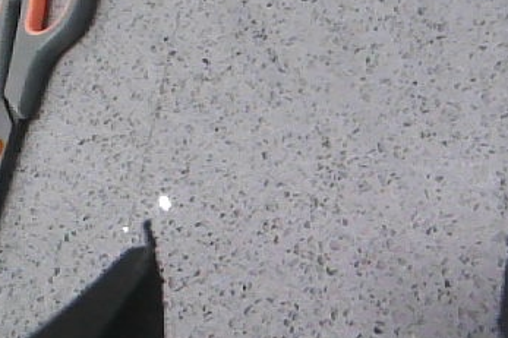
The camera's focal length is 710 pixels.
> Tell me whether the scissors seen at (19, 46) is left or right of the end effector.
Left
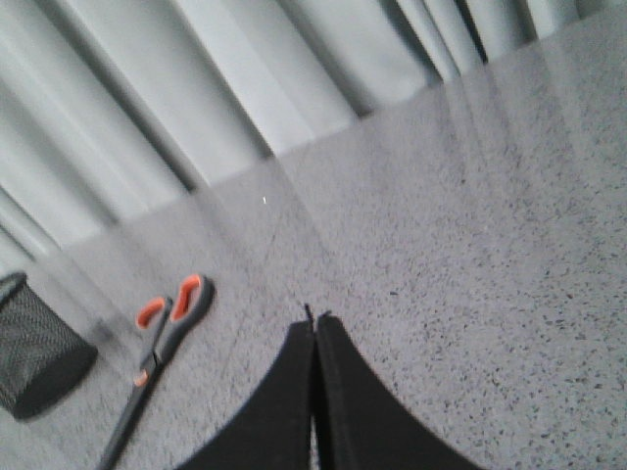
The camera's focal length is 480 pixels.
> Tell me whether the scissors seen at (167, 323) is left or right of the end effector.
Left
